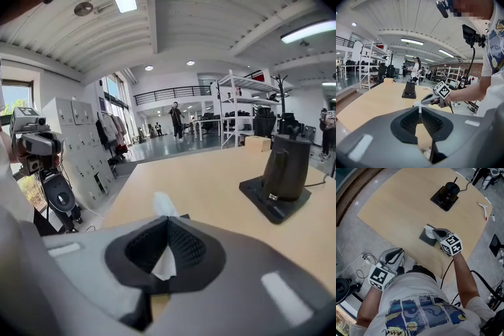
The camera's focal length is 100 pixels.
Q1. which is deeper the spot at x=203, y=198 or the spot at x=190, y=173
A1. spot at x=190, y=173

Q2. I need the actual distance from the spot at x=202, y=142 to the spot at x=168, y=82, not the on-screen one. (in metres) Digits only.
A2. 5.51

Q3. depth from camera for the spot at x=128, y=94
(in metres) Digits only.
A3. 5.33

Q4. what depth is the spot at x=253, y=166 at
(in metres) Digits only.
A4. 0.39

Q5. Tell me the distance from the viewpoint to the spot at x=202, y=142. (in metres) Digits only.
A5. 3.26

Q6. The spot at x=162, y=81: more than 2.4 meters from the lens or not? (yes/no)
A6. Yes

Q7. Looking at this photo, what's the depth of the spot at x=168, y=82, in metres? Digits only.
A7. 5.42

